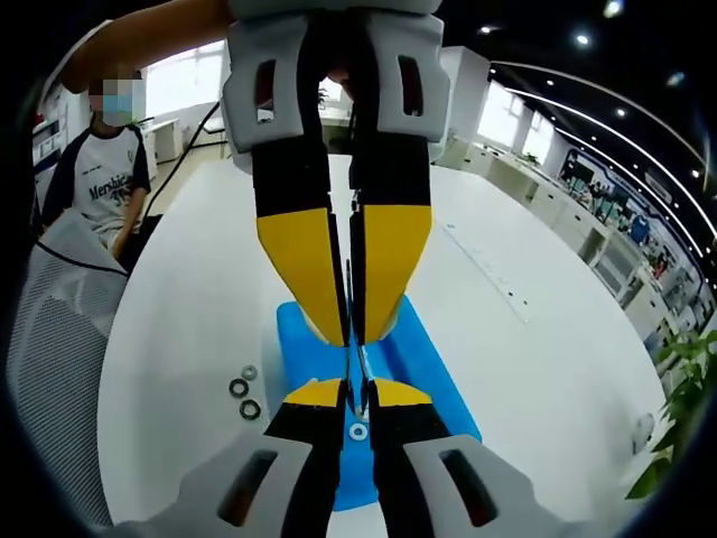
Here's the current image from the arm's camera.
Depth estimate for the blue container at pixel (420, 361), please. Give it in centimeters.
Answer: About 19.6 centimeters from the camera.
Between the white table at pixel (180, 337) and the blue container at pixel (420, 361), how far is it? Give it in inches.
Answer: roughly 9.7 inches
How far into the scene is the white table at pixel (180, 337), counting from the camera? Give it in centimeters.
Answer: I'd estimate 19.4 centimeters.
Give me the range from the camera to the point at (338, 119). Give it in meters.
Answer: Around 1.860 meters.
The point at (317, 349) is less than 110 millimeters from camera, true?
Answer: no
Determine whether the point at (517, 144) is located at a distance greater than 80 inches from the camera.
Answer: yes
